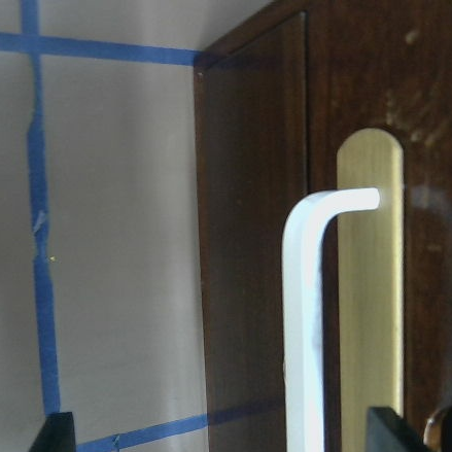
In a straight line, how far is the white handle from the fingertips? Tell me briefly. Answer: Approximately 0.075 m.
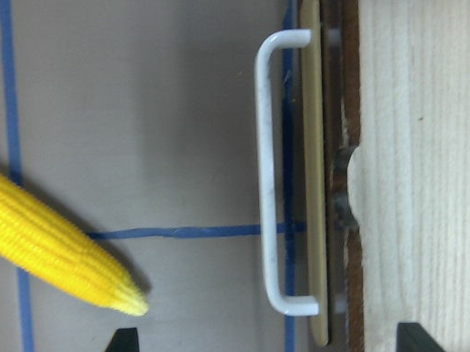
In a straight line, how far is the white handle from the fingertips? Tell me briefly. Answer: Approximately 0.098 m.
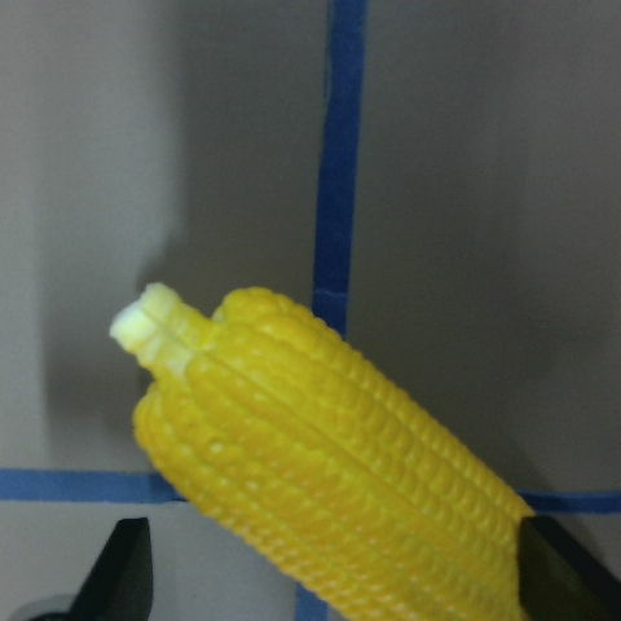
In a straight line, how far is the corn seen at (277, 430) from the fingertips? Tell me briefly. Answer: Approximately 0.047 m.
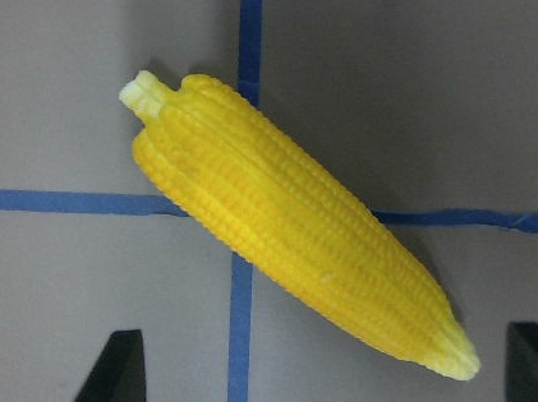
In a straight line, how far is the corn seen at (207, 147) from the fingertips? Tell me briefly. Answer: Approximately 0.096 m.
